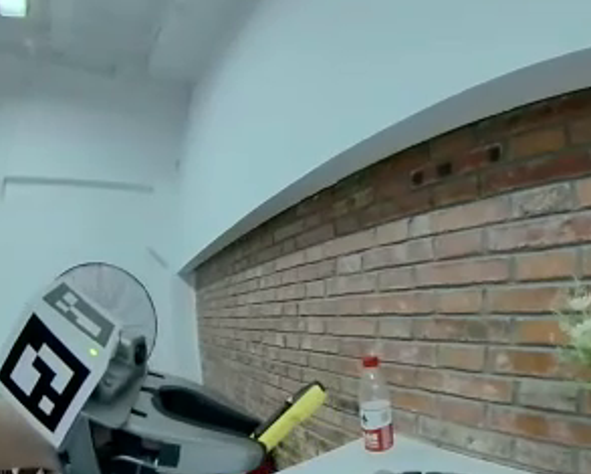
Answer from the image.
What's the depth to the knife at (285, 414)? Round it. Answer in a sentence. The knife at (285, 414) lies at roughly 21 centimetres from the camera.
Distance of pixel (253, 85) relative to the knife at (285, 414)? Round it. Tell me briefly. Straight-line distance, the knife at (285, 414) to pixel (253, 85): 136 centimetres.
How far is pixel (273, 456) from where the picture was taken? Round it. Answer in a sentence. In this image, the depth of pixel (273, 456) is roughly 121 centimetres.
